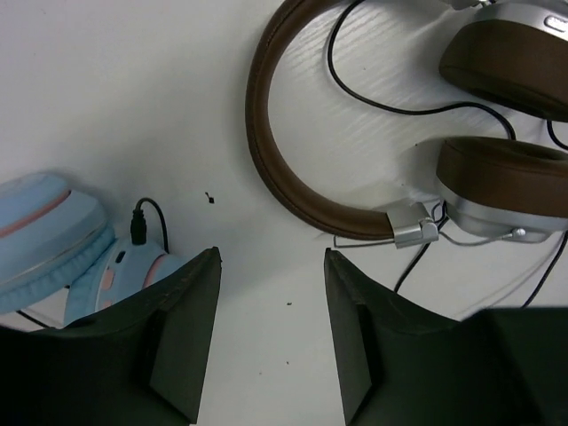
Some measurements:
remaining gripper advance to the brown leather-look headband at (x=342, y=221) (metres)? 0.049
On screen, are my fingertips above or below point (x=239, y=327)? above
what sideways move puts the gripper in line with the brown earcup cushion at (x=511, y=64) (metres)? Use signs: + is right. +0.105
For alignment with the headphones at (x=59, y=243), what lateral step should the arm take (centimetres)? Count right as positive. -10.9
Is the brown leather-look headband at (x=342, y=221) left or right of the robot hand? right
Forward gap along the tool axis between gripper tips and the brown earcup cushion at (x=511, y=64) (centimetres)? 6.3
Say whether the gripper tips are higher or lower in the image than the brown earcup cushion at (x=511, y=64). lower
